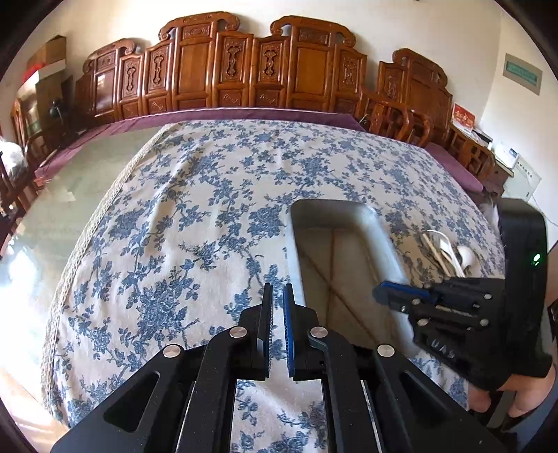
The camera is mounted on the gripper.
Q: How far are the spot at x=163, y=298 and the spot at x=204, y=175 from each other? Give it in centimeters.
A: Roughly 24.6 cm
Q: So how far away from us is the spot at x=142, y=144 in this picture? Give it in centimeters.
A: Roughly 47.6 cm
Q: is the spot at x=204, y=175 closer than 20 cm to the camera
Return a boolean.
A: False
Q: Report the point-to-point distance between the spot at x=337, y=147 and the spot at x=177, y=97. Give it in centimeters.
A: Roughly 111.7 cm
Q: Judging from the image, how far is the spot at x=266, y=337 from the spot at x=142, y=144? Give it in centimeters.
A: Roughly 62.7 cm
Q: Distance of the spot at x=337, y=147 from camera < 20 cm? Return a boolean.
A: False
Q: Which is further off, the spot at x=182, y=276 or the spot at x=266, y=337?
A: The spot at x=182, y=276
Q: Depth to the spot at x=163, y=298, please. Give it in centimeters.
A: Roughly 21.8 cm
